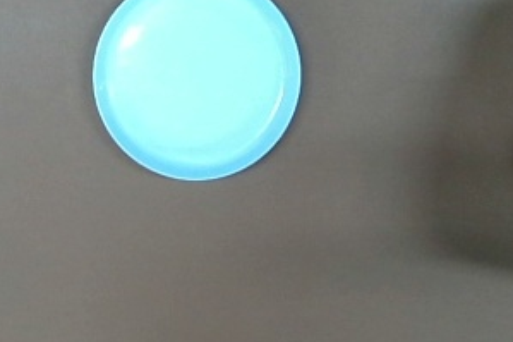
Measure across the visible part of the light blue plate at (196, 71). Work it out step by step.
Real size ≈ 18.5 cm
Opposite edges: (93, 75), (299, 75)
Apparent size = 299 - 93 = 206 px
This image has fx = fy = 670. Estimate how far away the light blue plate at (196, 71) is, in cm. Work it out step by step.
Distance = focal length · real size / apparent size = 670 · 18.5 / 206 = 60.2 cm
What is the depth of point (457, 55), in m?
0.600
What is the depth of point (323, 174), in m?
0.625
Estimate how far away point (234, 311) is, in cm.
65.2
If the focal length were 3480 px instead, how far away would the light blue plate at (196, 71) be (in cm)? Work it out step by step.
Distance = focal length · real size / apparent size = 3480 · 18.5 / 206 = 312.5 cm
